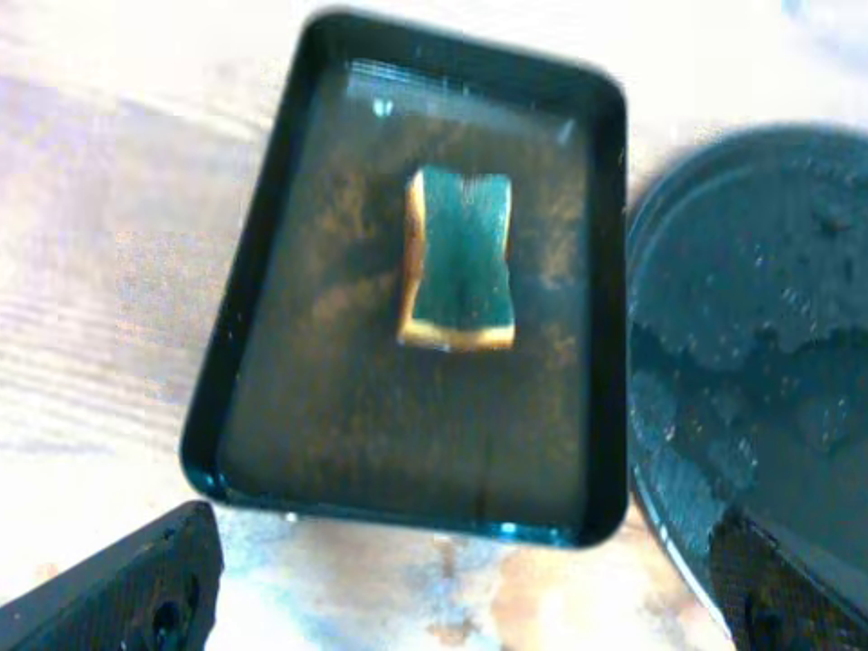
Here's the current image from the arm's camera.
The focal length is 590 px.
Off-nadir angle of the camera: 23 degrees
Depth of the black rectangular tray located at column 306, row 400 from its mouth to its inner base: 31 millimetres
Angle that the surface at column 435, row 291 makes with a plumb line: 87 degrees
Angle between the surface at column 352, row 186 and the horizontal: 1 degree
